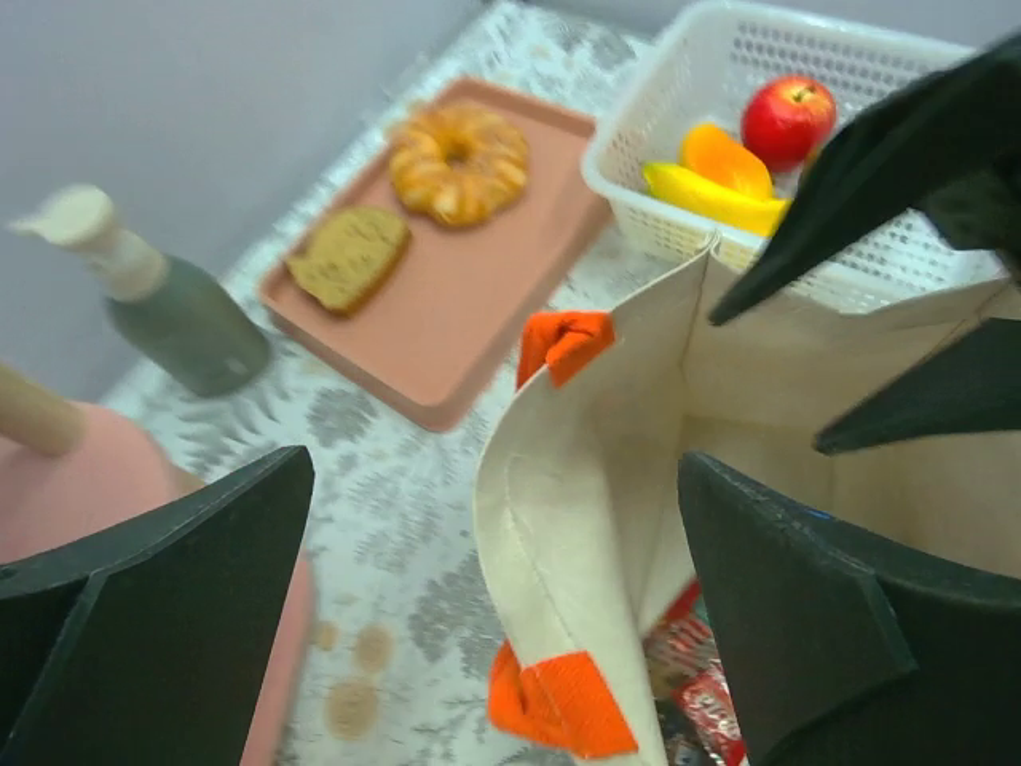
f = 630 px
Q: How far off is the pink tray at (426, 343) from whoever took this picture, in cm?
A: about 54.8 cm
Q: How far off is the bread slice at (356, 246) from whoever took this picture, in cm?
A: about 57.3 cm
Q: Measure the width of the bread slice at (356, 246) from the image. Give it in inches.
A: about 4.3 in
